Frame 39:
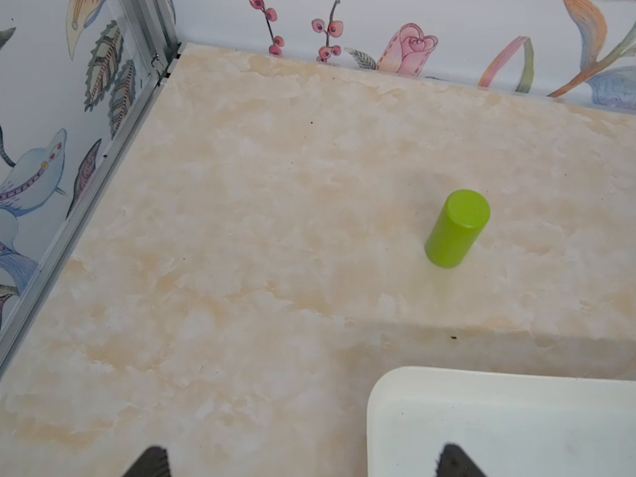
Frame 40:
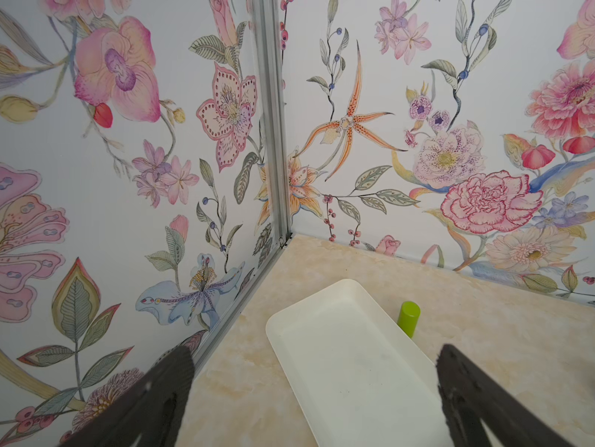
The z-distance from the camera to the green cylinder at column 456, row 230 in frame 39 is 273 mm.
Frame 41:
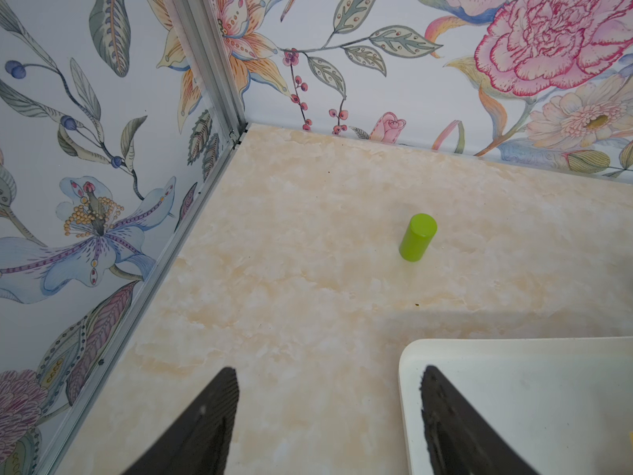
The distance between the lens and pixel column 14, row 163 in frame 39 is 322 mm.
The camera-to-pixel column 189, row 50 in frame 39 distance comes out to 432 mm.
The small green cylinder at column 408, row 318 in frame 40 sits 393 mm from the camera.
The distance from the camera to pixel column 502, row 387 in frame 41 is 254 mm.
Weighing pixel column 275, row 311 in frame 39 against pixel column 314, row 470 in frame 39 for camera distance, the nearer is pixel column 314, row 470 in frame 39.
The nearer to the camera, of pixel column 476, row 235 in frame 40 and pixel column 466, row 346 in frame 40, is pixel column 466, row 346 in frame 40.
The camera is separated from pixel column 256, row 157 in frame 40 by 538 mm.
